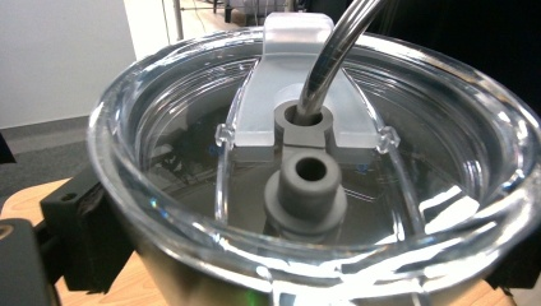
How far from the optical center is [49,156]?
134.3cm

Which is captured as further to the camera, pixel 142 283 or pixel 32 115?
pixel 32 115

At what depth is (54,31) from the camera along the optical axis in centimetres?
127.1

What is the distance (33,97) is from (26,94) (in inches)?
1.17

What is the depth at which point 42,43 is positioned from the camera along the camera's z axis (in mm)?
1278

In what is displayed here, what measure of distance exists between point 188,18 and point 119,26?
2.791ft

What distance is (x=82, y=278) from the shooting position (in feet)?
0.22

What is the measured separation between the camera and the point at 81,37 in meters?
1.33

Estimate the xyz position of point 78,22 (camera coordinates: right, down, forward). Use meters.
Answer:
(-0.902, -0.616, 1.289)

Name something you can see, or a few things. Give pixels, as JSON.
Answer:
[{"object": "metal straw", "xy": [334, 51]}, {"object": "clear lid", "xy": [306, 166]}]

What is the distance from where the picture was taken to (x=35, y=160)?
51.83 inches

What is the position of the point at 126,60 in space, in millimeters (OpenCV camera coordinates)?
(-768, -496, 1472)

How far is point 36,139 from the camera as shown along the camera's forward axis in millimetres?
1439

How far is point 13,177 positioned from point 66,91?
487mm

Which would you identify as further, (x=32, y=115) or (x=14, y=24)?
(x=32, y=115)

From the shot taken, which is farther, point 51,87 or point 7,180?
point 51,87

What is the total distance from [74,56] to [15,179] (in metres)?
0.63

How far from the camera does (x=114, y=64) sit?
1.45 m
